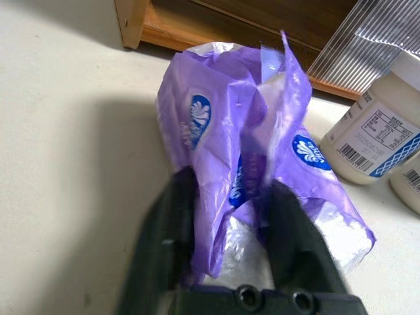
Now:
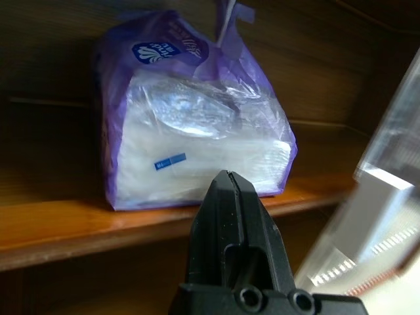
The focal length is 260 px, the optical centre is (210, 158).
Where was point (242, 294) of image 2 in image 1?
on the gripper
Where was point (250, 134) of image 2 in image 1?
out of view
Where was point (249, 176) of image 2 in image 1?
out of view
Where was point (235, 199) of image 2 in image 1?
on the gripper
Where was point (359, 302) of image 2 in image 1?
on the gripper
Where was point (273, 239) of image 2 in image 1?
on the gripper
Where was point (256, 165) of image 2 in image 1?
out of view
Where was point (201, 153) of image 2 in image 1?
out of view
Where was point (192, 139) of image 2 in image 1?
out of view
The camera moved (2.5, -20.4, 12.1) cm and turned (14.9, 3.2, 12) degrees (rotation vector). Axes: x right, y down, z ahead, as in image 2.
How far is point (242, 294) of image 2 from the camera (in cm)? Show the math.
In image 1: it moves with the camera, so can't triangulate
Depth: about 5.9 cm
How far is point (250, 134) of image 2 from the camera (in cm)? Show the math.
In image 1: out of view, so can't triangulate
Depth: about 12.0 cm
